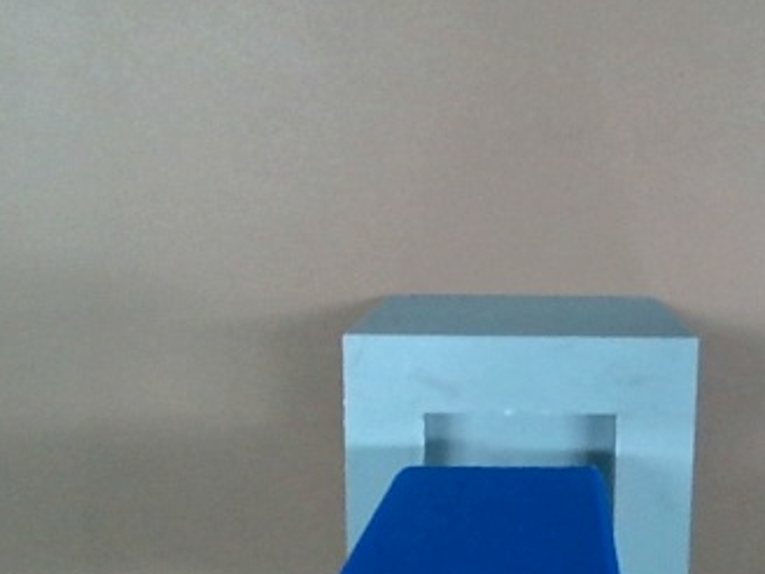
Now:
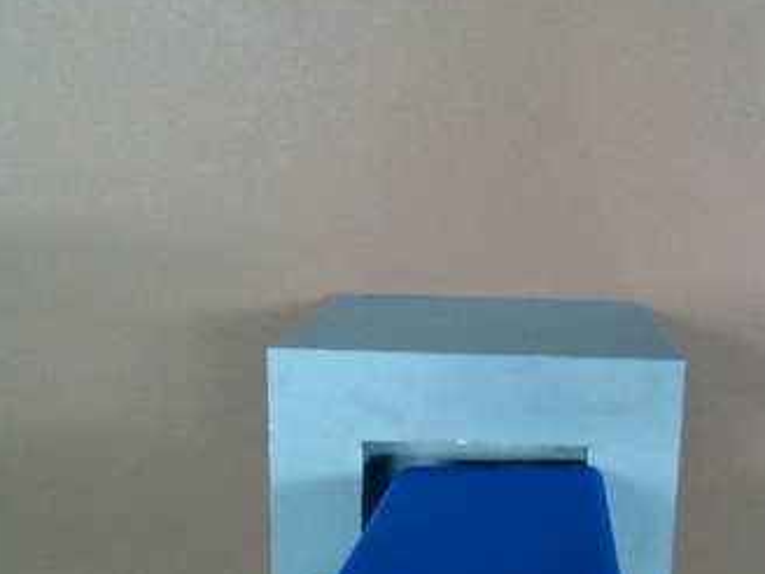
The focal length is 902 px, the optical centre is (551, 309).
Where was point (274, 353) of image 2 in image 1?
[348, 339]
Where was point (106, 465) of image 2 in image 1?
[181, 453]
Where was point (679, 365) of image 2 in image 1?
[693, 343]
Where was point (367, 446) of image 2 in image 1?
[427, 418]
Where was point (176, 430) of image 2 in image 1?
[243, 420]
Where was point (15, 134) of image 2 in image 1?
[101, 159]
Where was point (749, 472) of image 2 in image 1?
[756, 447]
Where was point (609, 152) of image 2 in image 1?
[625, 164]
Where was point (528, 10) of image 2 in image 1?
[550, 41]
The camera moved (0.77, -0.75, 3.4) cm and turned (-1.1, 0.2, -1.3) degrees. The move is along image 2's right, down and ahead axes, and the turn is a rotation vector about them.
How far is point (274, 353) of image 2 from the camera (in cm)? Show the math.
Match in image 1: (348, 339)
Lens distortion: small
Corrected for the turn = (348, 339) rotated by (1.1, -0.2, 1.3) degrees = (344, 317)
Disparity in x = 344 − 274 = 70 px
Pixels from centre = 344 − 551 = -207 px
Depth = (focal length × move right − pixels from centre × move ahead) ÷ disparity = (902 × 0.77 − (-207) × 3.4) ÷ 70 = (694.54 − (-703.8)) ÷ 70 = 1398.34 ÷ 70 = 20.0 cm
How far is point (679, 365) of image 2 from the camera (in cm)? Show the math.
Match in image 1: (693, 343)
Lens distortion: small
Corrected for the turn = (693, 343) rotated by (1.1, -0.2, 1.3) degrees = (689, 329)
Disparity in y = 329 − 365 = -36 px
Pixels from centre = 329 − 309 = 20 px
Depth = (focal length × move down − pixels from centre × move ahead) ÷ disparity = (902 × (-0.75) − 20 × 3.4) ÷ (-36) = (-676.5 − 68) ÷ (-36) = -744.5 ÷ (-36) = 20.7 cm
